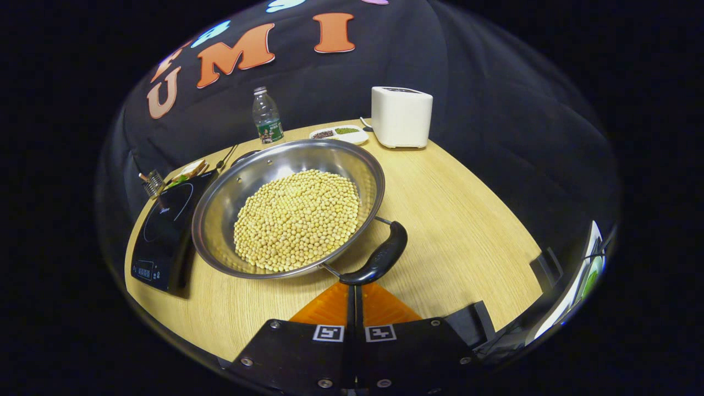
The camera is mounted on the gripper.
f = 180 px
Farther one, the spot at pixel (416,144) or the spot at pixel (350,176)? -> The spot at pixel (416,144).
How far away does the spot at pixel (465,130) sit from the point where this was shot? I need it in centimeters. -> 59.8 cm.
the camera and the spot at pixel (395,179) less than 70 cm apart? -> Yes.
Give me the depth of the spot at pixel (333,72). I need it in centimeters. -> 50.6 cm.
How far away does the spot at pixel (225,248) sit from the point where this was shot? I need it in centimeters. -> 17.2 cm.
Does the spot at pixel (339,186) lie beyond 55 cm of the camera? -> No.
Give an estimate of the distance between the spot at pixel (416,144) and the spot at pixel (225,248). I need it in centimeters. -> 42.5 cm.
